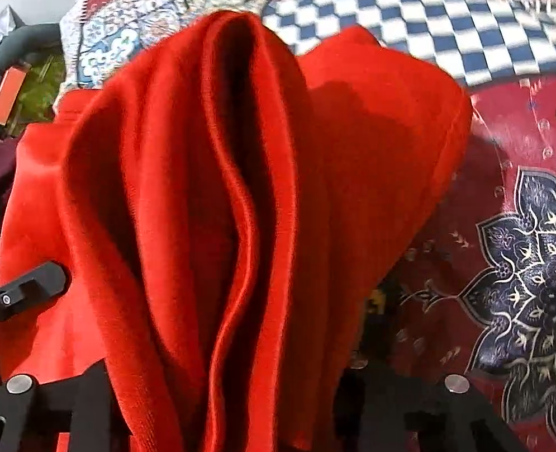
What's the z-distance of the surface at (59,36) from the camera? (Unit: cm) 128.0
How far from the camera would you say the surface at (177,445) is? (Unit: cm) 6.1
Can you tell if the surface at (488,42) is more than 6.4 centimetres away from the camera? Yes
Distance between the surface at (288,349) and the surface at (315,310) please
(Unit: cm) 1.0
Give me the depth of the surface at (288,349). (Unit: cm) 6.5
